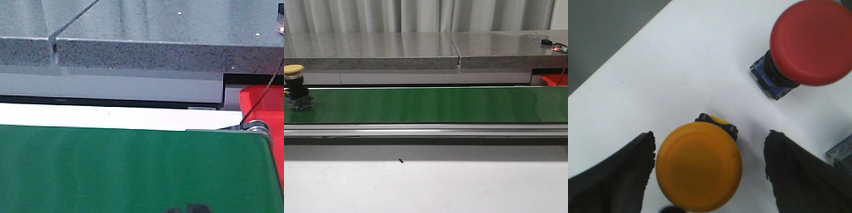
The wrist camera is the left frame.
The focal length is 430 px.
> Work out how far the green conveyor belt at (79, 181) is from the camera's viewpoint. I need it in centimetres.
32.8
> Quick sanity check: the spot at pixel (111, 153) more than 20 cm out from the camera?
Yep
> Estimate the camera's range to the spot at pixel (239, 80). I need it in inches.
22.7
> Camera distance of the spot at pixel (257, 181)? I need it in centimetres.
31.8
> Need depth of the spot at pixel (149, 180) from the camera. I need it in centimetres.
32.5
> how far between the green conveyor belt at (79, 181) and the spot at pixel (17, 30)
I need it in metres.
0.346
